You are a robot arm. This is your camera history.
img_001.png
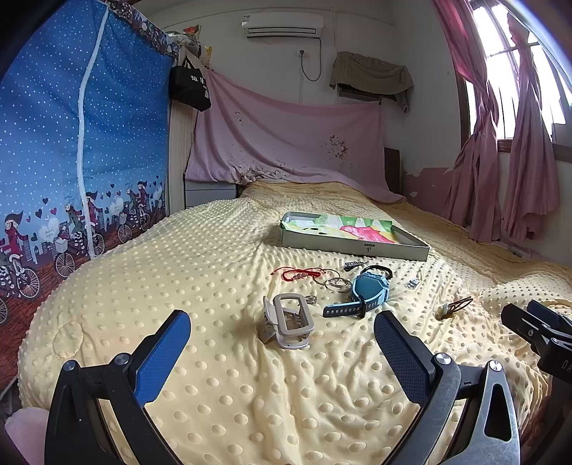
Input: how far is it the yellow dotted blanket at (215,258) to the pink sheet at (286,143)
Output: Roughly 170.2 cm
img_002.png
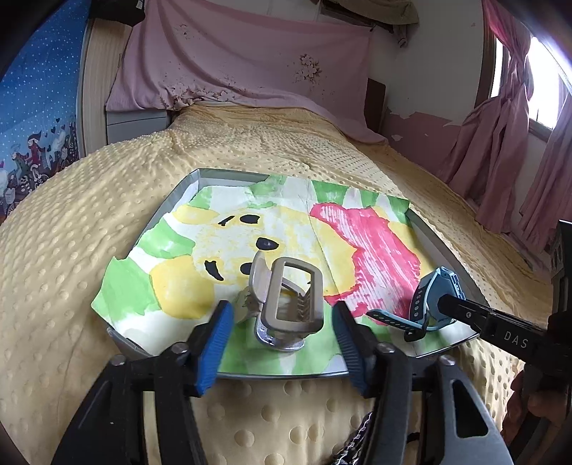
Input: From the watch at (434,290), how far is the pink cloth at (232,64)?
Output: Roughly 152.2 cm
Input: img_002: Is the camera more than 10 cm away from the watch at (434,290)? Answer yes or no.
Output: Yes
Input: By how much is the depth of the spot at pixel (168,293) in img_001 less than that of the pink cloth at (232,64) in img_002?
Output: 74.5 cm
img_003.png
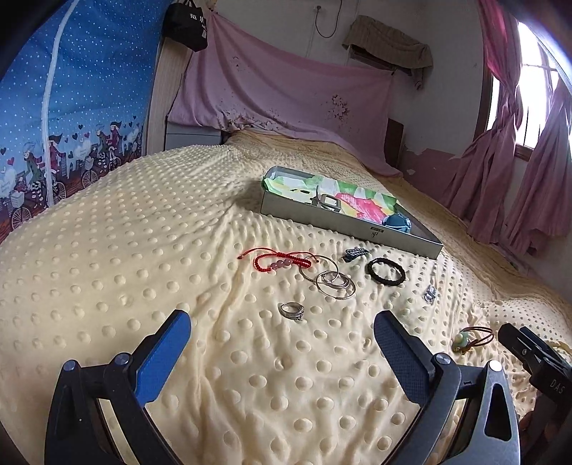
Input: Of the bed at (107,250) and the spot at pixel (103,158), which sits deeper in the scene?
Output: The spot at pixel (103,158)
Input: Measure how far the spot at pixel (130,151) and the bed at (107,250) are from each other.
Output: Roughly 101.6 cm
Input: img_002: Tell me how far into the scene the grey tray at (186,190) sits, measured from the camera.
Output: Roughly 24.0 cm
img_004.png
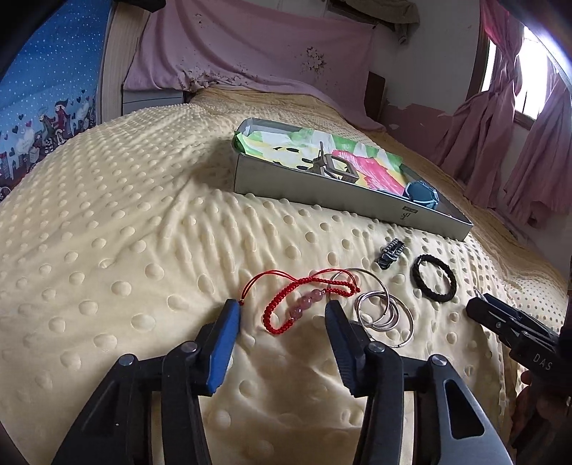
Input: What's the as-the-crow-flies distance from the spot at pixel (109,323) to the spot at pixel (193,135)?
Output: Roughly 32.6 cm
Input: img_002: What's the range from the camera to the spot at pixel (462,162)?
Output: Roughly 71.3 cm
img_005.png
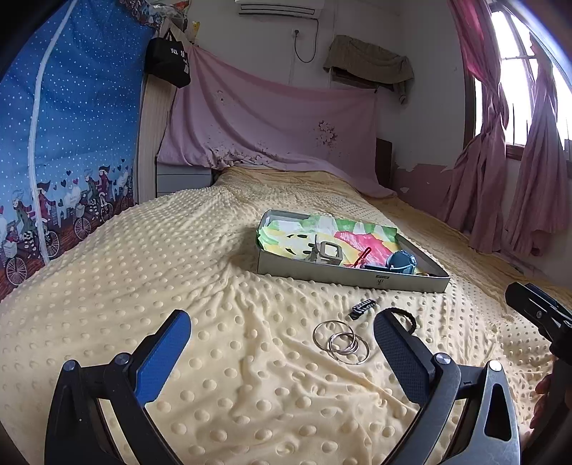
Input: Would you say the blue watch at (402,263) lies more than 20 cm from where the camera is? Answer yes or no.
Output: Yes
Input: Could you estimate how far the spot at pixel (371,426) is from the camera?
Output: Roughly 11.9 cm
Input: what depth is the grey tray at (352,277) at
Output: Roughly 30.2 cm
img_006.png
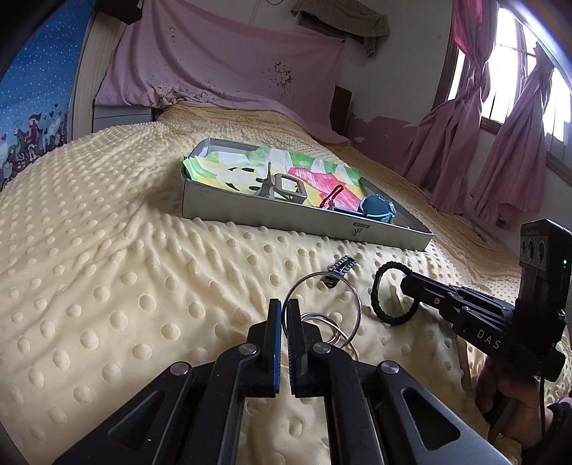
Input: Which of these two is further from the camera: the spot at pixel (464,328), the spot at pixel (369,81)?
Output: The spot at pixel (369,81)
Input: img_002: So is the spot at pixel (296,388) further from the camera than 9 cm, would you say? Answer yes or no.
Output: Yes
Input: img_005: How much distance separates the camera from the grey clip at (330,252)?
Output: Roughly 34.1 cm
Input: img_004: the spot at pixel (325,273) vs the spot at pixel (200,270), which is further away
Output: The spot at pixel (325,273)
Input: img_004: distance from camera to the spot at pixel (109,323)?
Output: Roughly 7.5 cm
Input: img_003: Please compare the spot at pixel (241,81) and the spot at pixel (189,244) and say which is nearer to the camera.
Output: The spot at pixel (189,244)
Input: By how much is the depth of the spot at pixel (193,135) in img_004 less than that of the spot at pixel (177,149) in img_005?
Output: 95.8 cm
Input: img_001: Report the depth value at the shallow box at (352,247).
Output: Roughly 43.5 cm
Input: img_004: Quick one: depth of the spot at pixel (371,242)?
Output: Roughly 18.0 cm
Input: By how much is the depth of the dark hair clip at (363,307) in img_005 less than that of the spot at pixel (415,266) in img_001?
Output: 13.5 cm
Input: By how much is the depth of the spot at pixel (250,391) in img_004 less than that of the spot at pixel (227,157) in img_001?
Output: 148.1 cm
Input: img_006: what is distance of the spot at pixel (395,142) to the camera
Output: Roughly 120.7 cm
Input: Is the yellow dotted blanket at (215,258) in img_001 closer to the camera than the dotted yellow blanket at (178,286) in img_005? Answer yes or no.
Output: No
